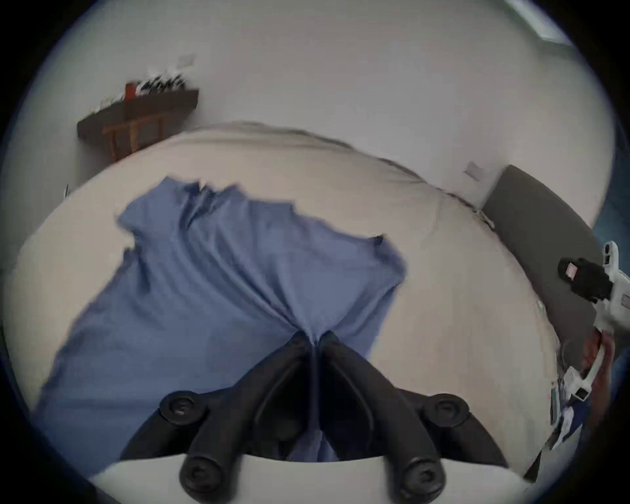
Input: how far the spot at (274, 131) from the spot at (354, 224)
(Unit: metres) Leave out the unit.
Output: 0.819
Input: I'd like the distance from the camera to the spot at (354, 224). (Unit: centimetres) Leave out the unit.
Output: 38.4
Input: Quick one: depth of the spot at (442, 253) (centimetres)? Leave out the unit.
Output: 43.2
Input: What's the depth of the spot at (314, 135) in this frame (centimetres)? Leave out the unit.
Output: 100.2
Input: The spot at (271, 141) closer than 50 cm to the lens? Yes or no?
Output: No.
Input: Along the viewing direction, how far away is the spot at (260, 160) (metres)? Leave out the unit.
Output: 0.506
